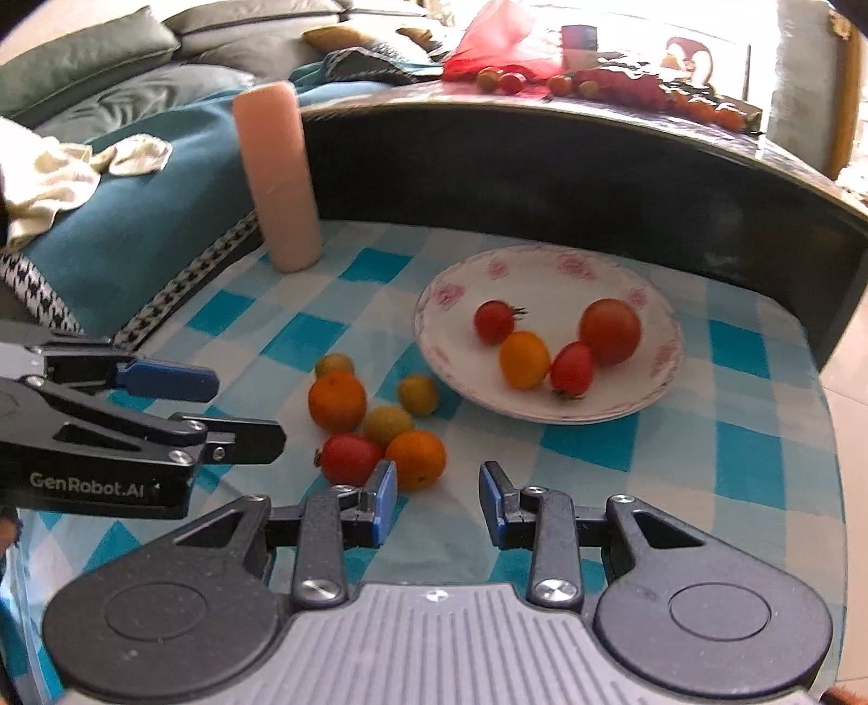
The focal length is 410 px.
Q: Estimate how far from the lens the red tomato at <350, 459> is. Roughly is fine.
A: Approximately 8 in.
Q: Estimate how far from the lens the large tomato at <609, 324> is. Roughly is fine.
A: Approximately 9 in.
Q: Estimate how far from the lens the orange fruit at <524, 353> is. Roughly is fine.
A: Approximately 9 in.
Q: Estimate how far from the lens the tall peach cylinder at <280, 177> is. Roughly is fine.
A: Approximately 12 in.
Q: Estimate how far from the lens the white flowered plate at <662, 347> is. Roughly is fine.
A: Approximately 9 in.
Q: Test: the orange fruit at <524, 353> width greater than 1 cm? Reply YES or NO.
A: YES.
